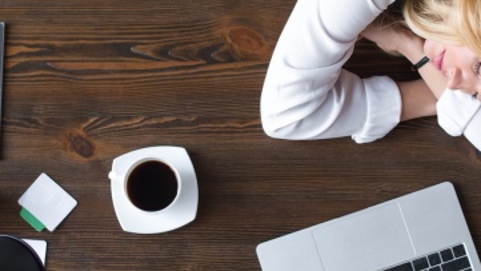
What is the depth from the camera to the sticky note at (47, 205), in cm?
108.9
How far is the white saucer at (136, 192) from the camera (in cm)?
108.0
